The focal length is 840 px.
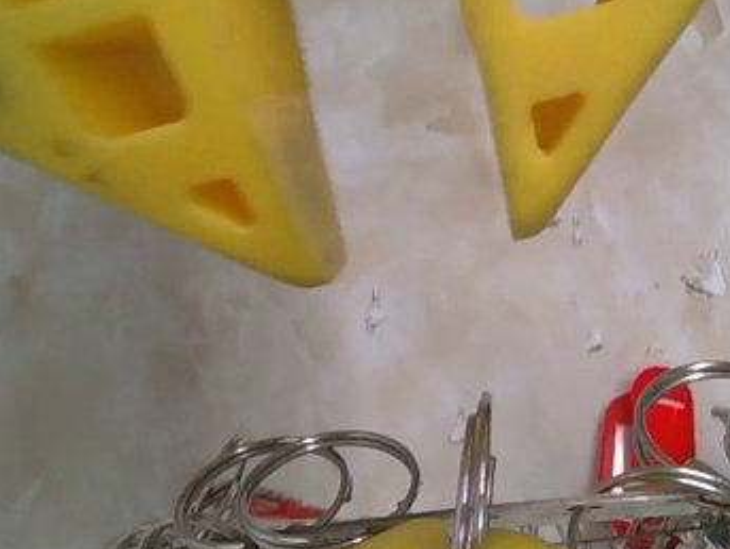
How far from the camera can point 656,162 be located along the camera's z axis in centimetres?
28.2

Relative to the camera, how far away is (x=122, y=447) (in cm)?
31.9

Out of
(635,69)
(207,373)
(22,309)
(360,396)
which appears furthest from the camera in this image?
(22,309)

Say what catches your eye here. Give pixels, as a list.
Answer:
- split ring [475,464]

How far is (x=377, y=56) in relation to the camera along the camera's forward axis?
33.2 cm

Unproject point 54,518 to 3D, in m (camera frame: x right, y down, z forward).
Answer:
(-0.113, 0.089, 0.320)

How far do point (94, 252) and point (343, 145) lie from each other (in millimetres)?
110

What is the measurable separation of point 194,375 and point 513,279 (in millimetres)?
123

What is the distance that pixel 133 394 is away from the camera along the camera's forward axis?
12.75 inches

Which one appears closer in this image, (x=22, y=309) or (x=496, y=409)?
(x=496, y=409)

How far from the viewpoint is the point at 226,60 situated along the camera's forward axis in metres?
0.075

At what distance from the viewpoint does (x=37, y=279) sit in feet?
1.163

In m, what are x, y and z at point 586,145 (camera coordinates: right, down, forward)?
(0.021, -0.012, 0.076)

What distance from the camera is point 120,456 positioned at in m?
0.318

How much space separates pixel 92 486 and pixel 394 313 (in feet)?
0.421

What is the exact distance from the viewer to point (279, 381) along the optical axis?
1.002ft

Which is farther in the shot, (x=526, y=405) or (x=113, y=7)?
(x=526, y=405)

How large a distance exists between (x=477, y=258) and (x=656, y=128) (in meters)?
0.078
